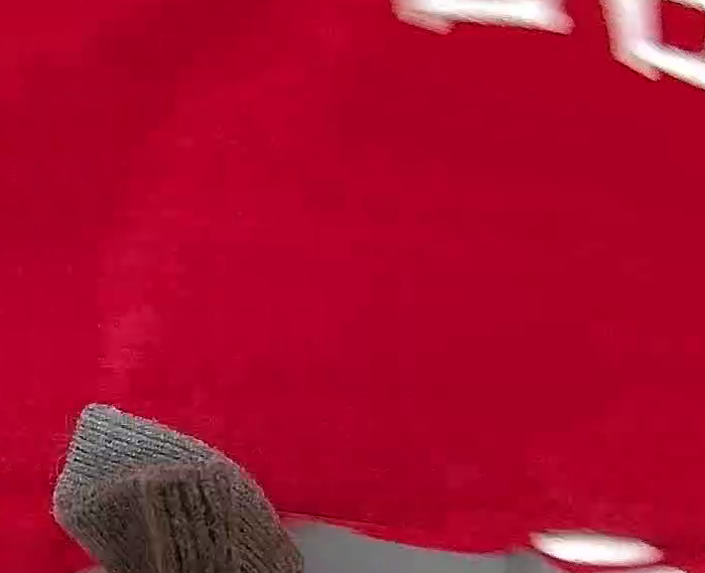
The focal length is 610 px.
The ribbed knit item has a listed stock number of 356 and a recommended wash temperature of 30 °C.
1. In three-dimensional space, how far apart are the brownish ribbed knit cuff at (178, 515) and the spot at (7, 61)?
~30.7 centimeters
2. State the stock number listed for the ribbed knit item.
356
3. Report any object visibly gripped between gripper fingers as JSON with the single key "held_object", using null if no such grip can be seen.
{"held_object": null}
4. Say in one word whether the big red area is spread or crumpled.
Spread
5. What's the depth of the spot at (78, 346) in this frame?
~32.2 centimeters
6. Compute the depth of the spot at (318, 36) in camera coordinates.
~28.9 centimeters
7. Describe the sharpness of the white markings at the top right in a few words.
Blurred and soft-edged
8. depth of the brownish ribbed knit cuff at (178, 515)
~9.5 centimeters
